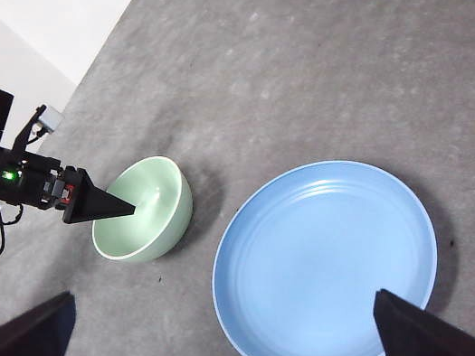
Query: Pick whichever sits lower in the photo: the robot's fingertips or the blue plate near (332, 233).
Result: In the photo, the robot's fingertips appear lower than the blue plate near (332, 233).
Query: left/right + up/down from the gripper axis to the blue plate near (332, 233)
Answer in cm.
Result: You'd move 9.9 cm right and 8.7 cm down.
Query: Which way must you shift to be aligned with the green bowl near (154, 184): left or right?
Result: I'm going with left.
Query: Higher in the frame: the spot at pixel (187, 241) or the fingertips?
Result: The spot at pixel (187, 241) is higher in the frame.
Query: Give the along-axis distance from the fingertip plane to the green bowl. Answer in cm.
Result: I'd say 41.2 cm.
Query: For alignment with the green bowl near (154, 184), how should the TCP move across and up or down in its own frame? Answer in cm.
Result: It's 9.3 cm left and 9.8 cm down.
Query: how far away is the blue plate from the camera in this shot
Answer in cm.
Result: I'd estimate 37.4 cm.
